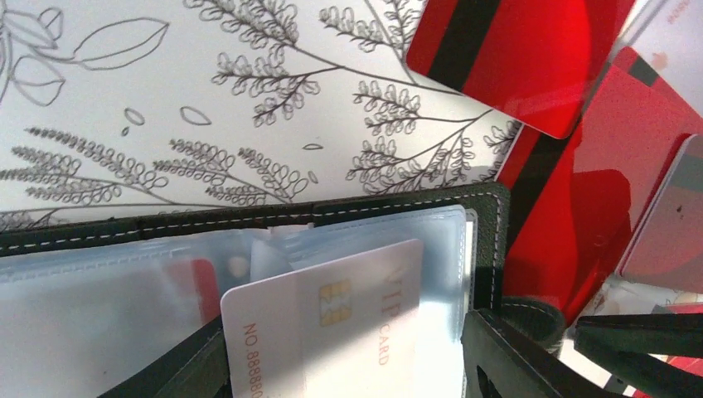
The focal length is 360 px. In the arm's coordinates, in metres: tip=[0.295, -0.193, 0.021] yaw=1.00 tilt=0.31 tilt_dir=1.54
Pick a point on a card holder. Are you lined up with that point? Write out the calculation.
Card holder: pixel (174, 375)
Going straight down, the gripper lands at: (358, 324)
Offset right in the image ≈ -0.039 m
Offset up in the image ≈ 0.014 m, after correcting for the viewing angle (in raw pixels, the point is below the landing spot)
Image right, in the arm's axes = (cos(yaw), sin(yaw)) = (cos(1.00), sin(1.00)) = (0.540, 0.841)
Image up, in the arm's axes = (-sin(yaw), cos(yaw)) = (-0.841, 0.540)
Move = offset right × image right + offset up × image up = -0.039 × (0.540, 0.841) + 0.014 × (-0.841, 0.540) = (-0.033, -0.025) m
New position = tip + move = (0.295, -0.193) + (-0.033, -0.025) = (0.262, -0.218) m
Length of the move = √((-0.033)² + (-0.025)²) = 0.041 m
Lined up (within 0.02 m)? 0.041 ≥ 0.02, so no
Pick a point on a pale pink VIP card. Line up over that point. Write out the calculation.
Pale pink VIP card: pixel (662, 263)
Going straight down, the gripper lands at: (358, 324)
Offset right in the image ≈ 0.123 m
Offset up in the image ≈ -0.004 m
Image right, in the arm's axes = (cos(yaw), sin(yaw)) = (cos(1.00), sin(1.00)) = (0.540, 0.841)
Image up, in the arm's axes = (-sin(yaw), cos(yaw)) = (-0.841, 0.540)
Move = offset right × image right + offset up × image up = 0.123 × (0.540, 0.841) + (-0.004) × (-0.841, 0.540) = (0.070, 0.101) m
New position = tip + move = (0.295, -0.193) + (0.070, 0.101) = (0.365, -0.092) m
Length of the move = √(0.070² + 0.101²) = 0.123 m
Lined up before moving (within 0.02 m)? 0.123 ≥ 0.02, so no
